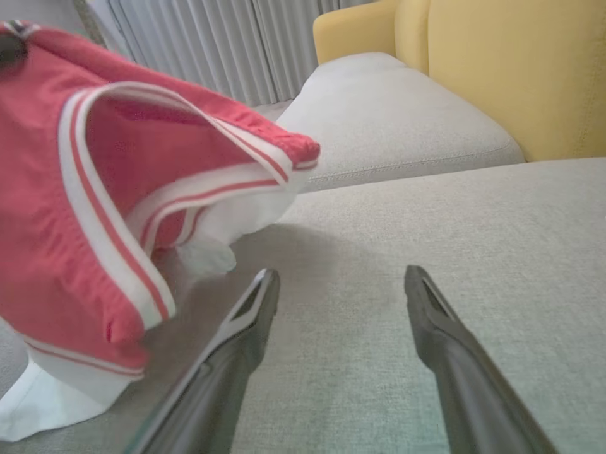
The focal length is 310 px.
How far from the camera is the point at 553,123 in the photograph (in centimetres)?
46.0

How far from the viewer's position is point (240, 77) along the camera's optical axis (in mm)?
3558

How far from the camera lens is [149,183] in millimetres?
190

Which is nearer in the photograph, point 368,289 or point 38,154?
point 38,154

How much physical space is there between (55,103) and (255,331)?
144 mm

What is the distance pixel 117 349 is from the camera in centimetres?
13.9

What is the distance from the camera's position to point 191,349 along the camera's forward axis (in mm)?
207

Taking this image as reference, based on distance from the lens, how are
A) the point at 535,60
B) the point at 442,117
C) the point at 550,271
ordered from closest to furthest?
the point at 550,271 → the point at 535,60 → the point at 442,117

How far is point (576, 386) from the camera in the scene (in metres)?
0.129

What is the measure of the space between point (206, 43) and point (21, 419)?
3.899 metres

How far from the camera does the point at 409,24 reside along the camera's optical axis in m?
1.597

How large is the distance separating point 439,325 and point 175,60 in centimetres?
415.5

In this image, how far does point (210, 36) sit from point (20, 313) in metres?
3.895

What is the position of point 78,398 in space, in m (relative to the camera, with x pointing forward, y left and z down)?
(0.197, 0.140, 0.108)

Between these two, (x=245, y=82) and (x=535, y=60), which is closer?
(x=535, y=60)

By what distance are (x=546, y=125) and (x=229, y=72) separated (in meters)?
3.610

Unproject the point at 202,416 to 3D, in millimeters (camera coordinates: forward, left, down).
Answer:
(61, 20, 38)

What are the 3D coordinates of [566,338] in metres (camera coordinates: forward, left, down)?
(0.149, -0.144, 0.060)

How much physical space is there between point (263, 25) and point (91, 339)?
3767mm

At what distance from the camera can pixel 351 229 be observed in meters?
0.287

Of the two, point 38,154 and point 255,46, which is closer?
point 38,154

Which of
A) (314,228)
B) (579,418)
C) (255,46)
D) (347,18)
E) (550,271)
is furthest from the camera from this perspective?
(255,46)

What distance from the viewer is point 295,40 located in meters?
3.308
